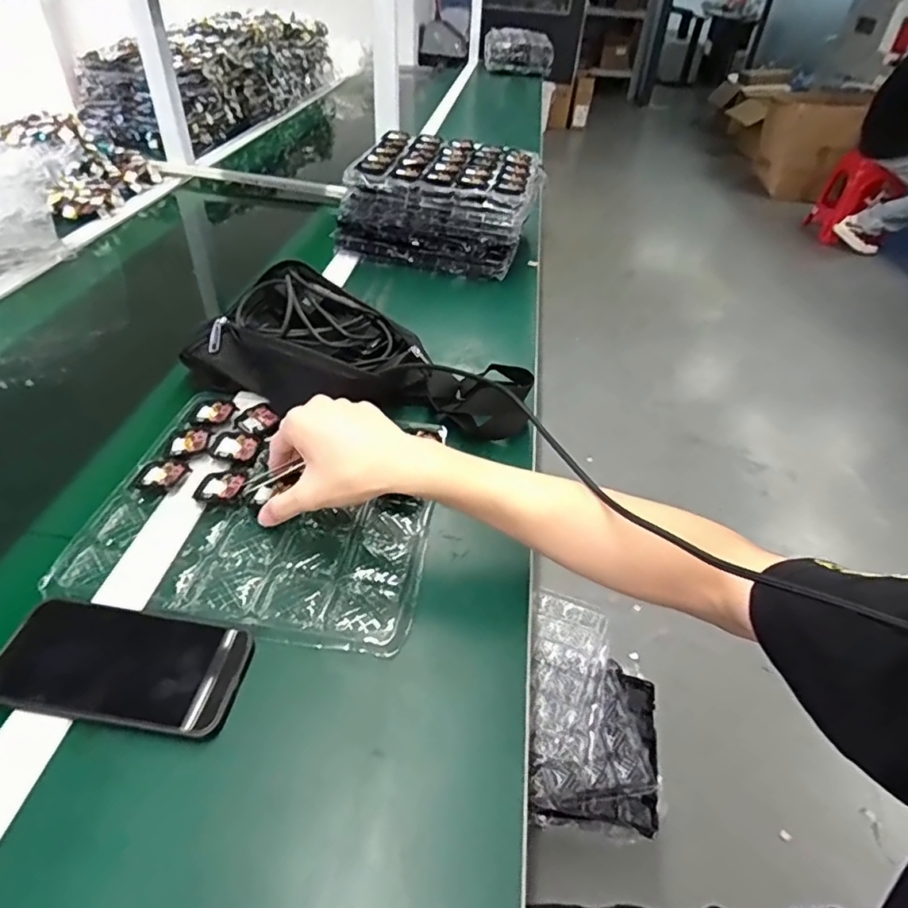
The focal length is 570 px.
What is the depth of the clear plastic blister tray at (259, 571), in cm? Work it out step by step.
Endpoints: (63, 548), (415, 602)
Physical size: about 32.6 cm
Size in pixels = sqrt((415 - 63)^2 + (602 - 548)^2) = 356 px
Depth = focal length * physical size / size in pixels = 570 * 32.6 / 356 = 52.2 cm
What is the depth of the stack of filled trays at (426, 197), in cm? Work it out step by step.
Endpoints: (344, 174), (534, 205)
Physical size: about 33.1 cm
Size in pixels = sqrt((534 - 344)^2 + (205 - 174)^2) = 193 px
Depth = focal length * physical size / size in pixels = 570 * 33.1 / 193 = 97.8 cm
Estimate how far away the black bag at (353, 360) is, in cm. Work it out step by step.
Endpoints: (258, 278), (509, 439)
Physical size: about 32.8 cm
Size in pixels = sqrt((509 - 258)^2 + (439 - 278)^2) = 298 px
Depth = focal length * physical size / size in pixels = 570 * 32.8 / 298 = 62.7 cm
